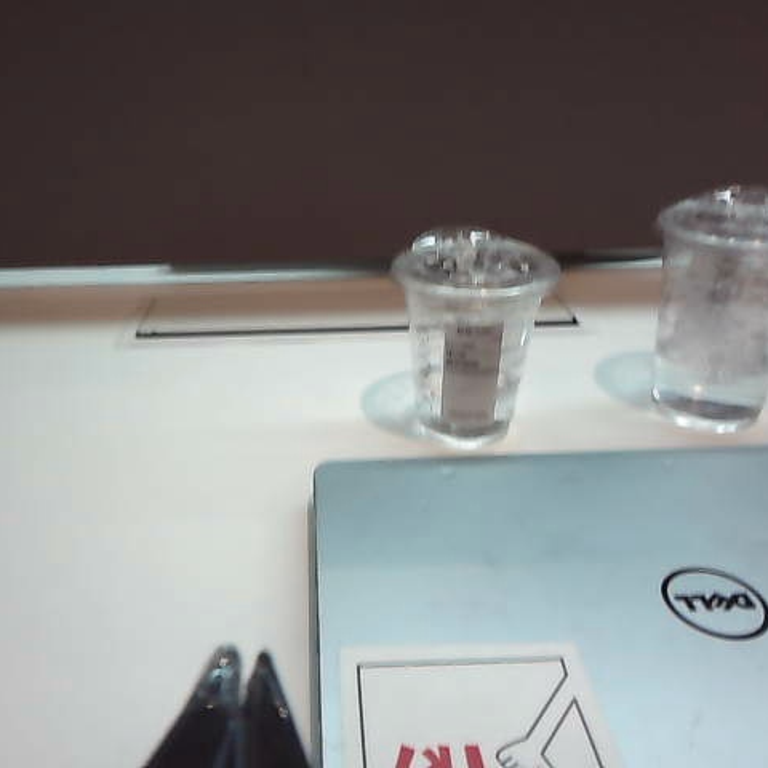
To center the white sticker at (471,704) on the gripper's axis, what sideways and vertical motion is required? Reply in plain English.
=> It's 64 millimetres right and 148 millimetres down.
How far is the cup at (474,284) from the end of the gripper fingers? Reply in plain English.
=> 335 millimetres away.
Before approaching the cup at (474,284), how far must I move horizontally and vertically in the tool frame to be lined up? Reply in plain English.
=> Move the gripper 94 millimetres right and 66 millimetres down.
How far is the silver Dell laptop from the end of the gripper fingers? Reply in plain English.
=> 271 millimetres away.
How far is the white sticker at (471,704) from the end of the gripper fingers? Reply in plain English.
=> 194 millimetres away.
